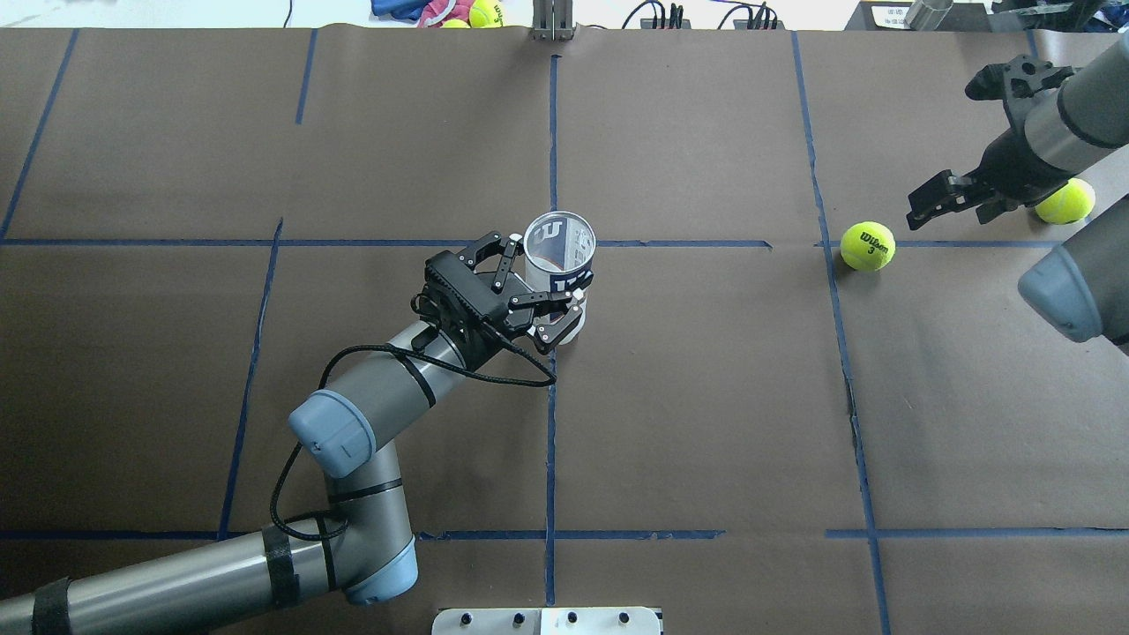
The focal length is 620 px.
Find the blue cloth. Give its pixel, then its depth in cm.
(411, 10), 117.3 cm
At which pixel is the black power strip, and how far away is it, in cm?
(649, 16), 114.3 cm
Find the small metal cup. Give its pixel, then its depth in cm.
(921, 11), 107.4 cm
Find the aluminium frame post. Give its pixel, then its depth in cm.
(552, 19), 99.1 cm
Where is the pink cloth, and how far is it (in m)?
(431, 11), 1.167 m
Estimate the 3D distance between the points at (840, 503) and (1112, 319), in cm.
36.6
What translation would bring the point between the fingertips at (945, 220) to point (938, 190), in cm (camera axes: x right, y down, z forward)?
-6.3, -1.8, -9.2
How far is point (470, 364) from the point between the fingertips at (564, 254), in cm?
17.6
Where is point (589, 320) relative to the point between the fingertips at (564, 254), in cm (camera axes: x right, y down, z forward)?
3.4, 7.5, 16.5
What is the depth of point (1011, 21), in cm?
114.0
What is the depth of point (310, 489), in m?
0.77
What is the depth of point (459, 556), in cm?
74.7
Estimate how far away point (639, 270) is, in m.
0.89
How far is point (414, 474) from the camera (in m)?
0.78
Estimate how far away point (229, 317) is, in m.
0.85
